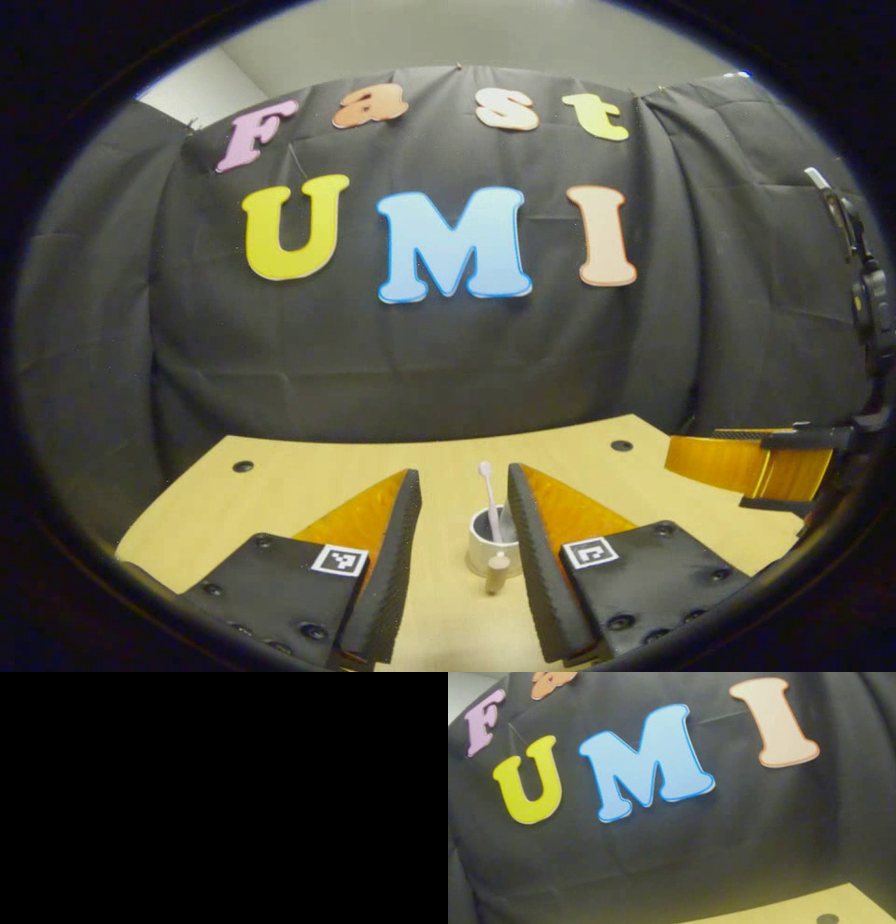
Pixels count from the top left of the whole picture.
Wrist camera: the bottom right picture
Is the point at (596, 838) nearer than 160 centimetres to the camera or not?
yes
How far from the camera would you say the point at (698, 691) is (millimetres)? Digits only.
678
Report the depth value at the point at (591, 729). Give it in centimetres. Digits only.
73.3
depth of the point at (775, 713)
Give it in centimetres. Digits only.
63.2
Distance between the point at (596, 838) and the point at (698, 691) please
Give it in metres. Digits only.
0.581
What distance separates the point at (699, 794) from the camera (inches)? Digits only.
26.3
